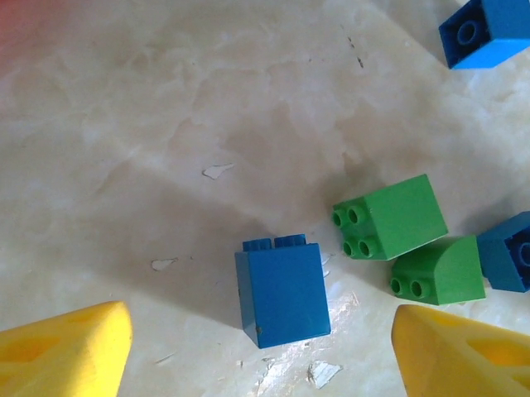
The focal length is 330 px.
Give the lateral move that would center the gripper on the blue brick. Tell me briefly.
Close to 0.9 centimeters right.
How deep is the blue brick relative to the fingertips, in the gripper's pointing direction? Tell me briefly.
Around 3.4 centimeters forward.
